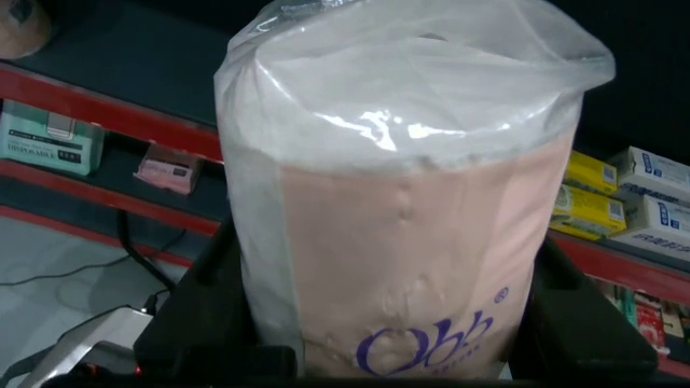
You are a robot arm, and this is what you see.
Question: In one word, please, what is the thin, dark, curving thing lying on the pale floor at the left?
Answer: Cable

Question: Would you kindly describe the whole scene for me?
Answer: A large pink and white package in clear plastic wrapping is held up close to the camera. Behind it are dark shelves with red edges, holding assorted packets and boxes on both sides. A pale floor with a dark cable is visible at the lower left.

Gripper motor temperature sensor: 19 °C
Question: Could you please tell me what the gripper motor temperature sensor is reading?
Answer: The gripper motor temperature sensor is reading 19 °C.

Question: Camera distance of the point at (64, 93)? [centimetres]
Answer: 40.4 cm

Question: How far does the pink packet @ (168, 169) lie from the point of view of this shot? [centimetres]
Answer: 74.8 cm

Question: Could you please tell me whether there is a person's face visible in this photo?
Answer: No, there is no person's face visible in the photo.

Question: In three-dimensional space, how far apart are the point at (82, 273) and the point @ (43, 135)? [centimetres]
Answer: 60.3 cm

